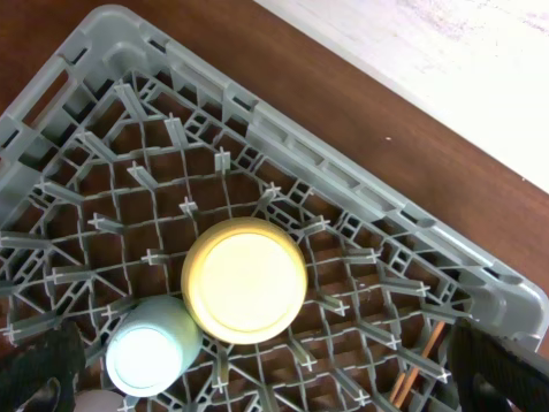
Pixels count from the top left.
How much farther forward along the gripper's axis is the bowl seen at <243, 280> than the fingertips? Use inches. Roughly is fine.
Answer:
Around 7 inches
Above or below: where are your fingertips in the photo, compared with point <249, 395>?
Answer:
Above
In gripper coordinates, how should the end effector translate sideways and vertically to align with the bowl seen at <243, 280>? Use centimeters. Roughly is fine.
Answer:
Left by 2 centimeters, down by 12 centimeters
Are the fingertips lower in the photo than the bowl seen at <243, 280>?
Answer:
Yes
